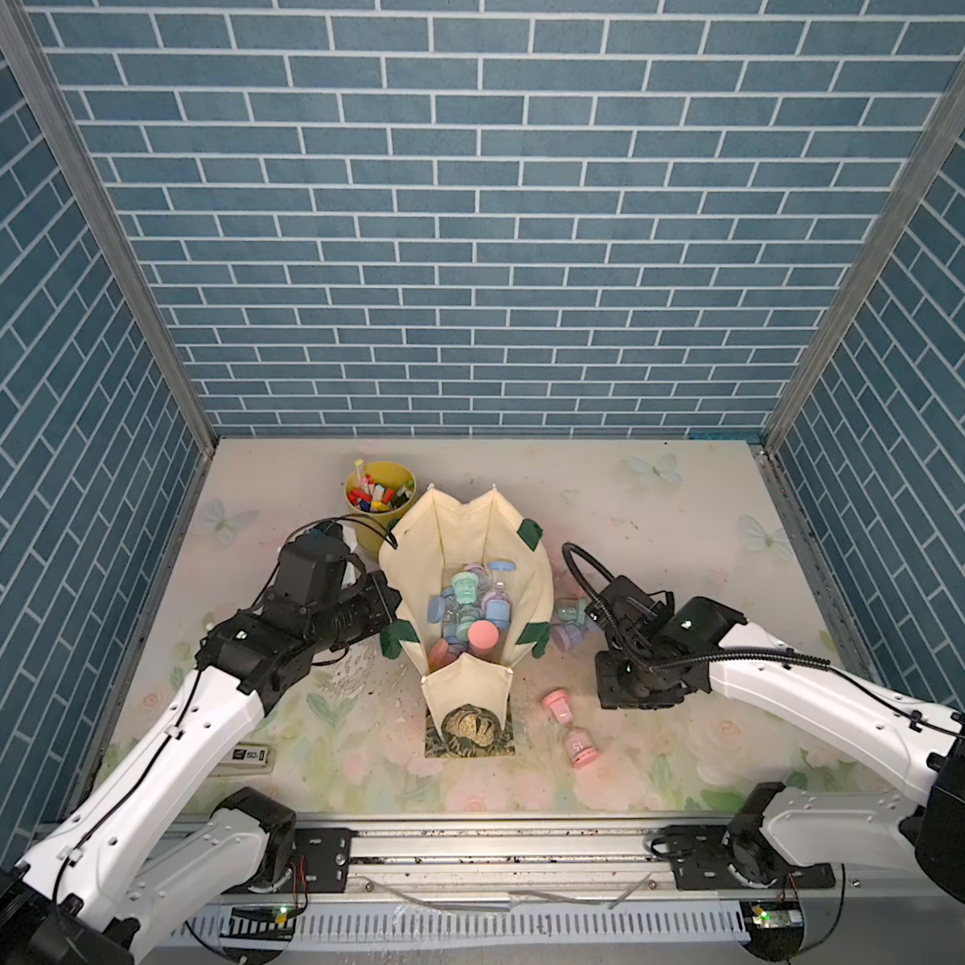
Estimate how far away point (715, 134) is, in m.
0.825
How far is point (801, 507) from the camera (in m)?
1.184
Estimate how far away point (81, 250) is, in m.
0.877
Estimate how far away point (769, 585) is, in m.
1.033
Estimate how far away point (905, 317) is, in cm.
90.0
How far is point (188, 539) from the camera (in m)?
1.073
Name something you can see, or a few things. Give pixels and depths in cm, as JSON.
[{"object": "green hourglass", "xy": [465, 583], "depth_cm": 92.8}]
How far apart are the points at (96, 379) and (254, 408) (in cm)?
33.3
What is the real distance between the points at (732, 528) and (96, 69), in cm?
119.7
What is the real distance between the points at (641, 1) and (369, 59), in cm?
33.9
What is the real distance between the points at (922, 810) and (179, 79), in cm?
111.1
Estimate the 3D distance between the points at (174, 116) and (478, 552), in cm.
76.2
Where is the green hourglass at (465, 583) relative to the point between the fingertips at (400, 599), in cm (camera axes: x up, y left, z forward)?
-0.2, -8.5, 14.8
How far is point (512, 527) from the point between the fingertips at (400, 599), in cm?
19.6
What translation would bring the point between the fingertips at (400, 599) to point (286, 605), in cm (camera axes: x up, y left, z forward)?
3.2, 8.6, -20.6
